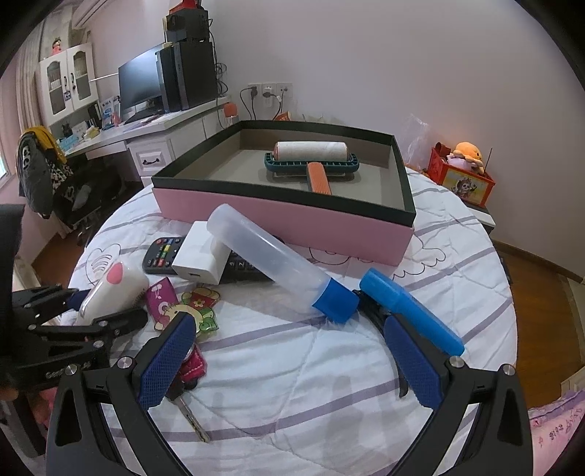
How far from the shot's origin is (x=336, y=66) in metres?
0.78

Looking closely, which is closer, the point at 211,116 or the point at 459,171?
the point at 459,171

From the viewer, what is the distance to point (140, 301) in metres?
0.17

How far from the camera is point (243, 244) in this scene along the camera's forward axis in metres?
0.16

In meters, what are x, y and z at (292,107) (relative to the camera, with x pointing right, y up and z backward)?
(0.020, 0.745, -1.008)

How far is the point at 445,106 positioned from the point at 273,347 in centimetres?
120.5

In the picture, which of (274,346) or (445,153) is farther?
(445,153)

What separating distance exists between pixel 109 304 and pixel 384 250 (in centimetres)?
23.3

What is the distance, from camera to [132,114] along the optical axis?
1.17m

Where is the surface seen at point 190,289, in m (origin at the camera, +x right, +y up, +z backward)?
(-0.085, -0.033, -0.181)

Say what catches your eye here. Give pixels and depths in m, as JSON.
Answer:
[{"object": "red toy box", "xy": [463, 179], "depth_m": 0.762}, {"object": "lint roller", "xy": [311, 157], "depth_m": 0.289}, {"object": "blue cap", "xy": [336, 301], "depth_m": 0.149}, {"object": "monitor", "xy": [143, 88], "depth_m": 0.905}, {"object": "pink box", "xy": [285, 223], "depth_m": 0.200}, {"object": "blue tube", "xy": [410, 311], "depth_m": 0.136}]

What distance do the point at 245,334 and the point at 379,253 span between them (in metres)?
0.13

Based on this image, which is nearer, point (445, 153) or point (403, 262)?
point (403, 262)

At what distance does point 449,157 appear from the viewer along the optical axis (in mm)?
780

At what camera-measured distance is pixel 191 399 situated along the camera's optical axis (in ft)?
0.38

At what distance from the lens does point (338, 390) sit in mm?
121

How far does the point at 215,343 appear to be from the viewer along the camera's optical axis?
14.7cm

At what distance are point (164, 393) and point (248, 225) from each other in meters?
0.12
